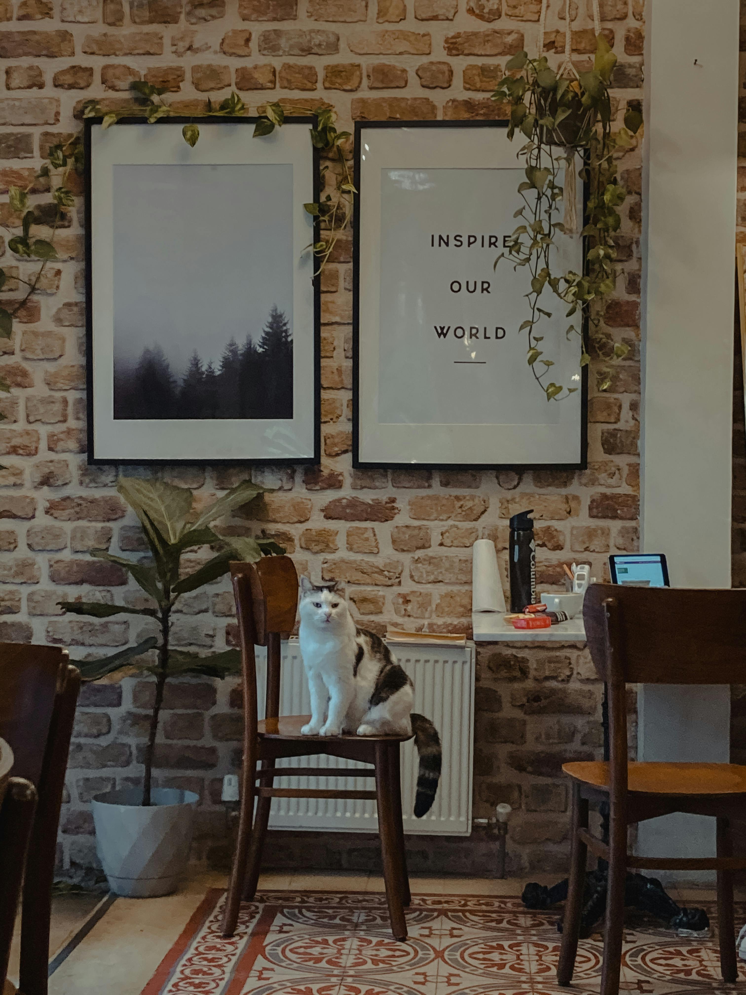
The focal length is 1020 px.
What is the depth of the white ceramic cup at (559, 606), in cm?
297.1
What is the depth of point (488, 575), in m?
3.180
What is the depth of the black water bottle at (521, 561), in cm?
319.5
